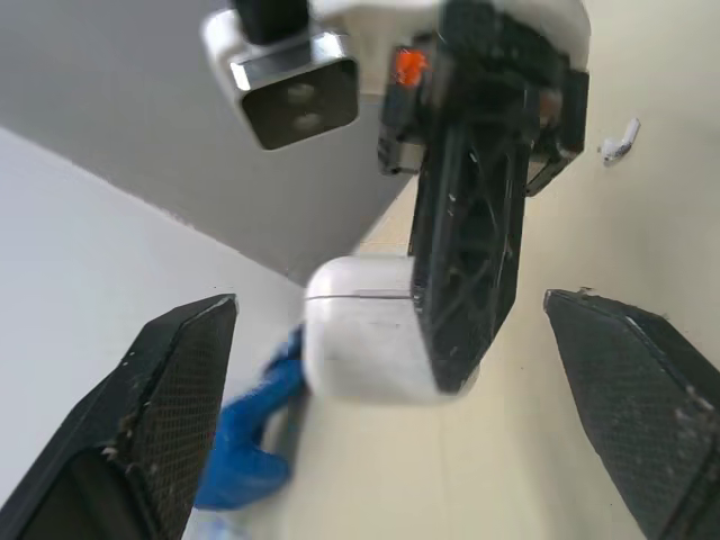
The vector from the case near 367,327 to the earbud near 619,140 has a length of 11.2 inches.
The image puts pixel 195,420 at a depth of 2.9 inches.
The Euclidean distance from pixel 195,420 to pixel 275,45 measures 4.5 inches.
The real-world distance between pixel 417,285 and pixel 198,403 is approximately 2.4 inches.
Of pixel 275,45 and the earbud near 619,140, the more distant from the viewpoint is the earbud near 619,140.
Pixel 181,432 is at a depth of 2.7 inches.
